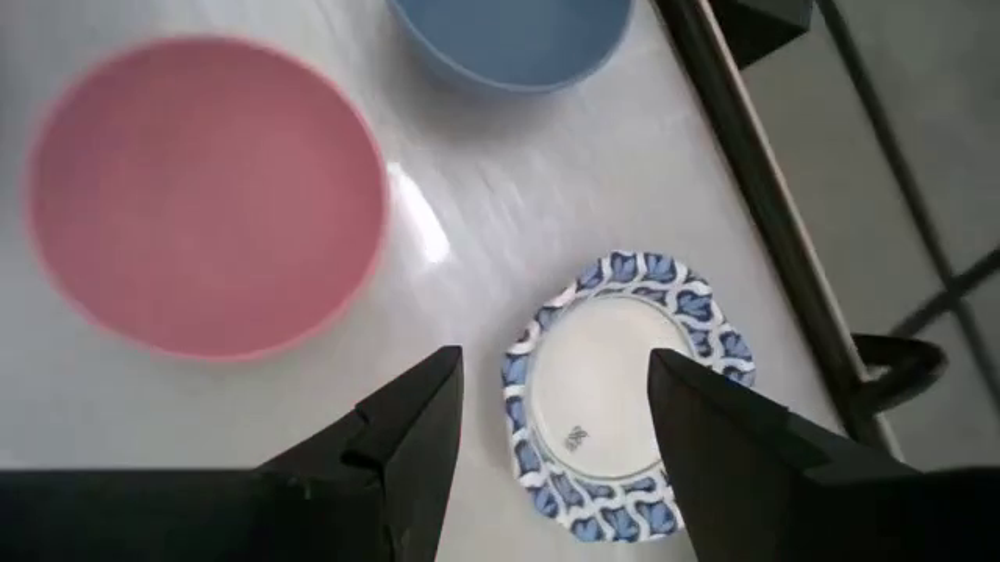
**Someone wants to drag the patterned bowl at (636, 306) to the pink bowl at (210, 194). Do they drag it right or left in the picture?**
left

**Looking at this image, if the gripper moves 100 millimetres forward, will the fingertips stop short of the pink bowl at (210, 194)? Return a boolean.**
true

**In image coordinates, must the pink bowl at (210, 194) move up or down to reach the patterned bowl at (636, 306)?**
down

